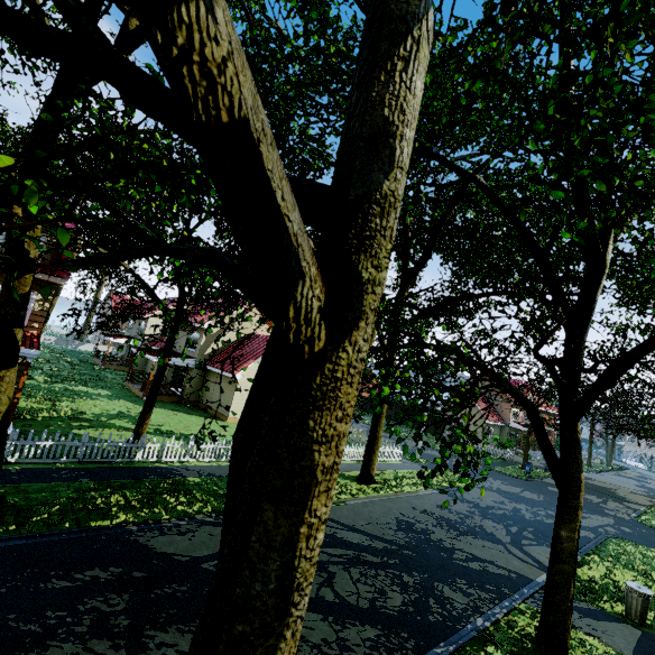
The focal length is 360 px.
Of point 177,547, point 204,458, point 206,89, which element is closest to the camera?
point 206,89

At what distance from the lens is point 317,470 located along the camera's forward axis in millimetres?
1930

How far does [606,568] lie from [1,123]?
30130 mm

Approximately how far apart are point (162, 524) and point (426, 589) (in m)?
7.79

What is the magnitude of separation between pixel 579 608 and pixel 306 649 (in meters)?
9.25

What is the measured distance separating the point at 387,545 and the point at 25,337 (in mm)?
15475

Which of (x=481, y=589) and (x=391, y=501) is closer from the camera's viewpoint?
(x=481, y=589)

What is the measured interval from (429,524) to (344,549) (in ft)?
17.9

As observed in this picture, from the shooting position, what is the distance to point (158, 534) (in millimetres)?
9884

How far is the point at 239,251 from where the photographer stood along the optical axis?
1661 centimetres

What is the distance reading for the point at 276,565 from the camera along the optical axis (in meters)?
1.79

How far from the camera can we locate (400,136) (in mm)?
2194

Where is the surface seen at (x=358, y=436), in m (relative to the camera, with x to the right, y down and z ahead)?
(2.54, 8.93, 29.42)

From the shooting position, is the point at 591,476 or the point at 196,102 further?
the point at 591,476

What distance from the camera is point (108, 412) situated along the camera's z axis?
20452mm

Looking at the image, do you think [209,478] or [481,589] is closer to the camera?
[481,589]

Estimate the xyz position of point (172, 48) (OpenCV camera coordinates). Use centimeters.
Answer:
(-55, -99, 127)

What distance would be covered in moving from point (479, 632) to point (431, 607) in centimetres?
118

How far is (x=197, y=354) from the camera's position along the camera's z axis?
28293 millimetres

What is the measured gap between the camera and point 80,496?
10.8m

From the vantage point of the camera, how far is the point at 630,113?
5750 millimetres

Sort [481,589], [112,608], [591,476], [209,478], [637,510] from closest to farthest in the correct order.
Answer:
[112,608]
[481,589]
[209,478]
[637,510]
[591,476]

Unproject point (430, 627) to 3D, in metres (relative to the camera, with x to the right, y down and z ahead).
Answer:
(2.45, 7.15, 8.61)
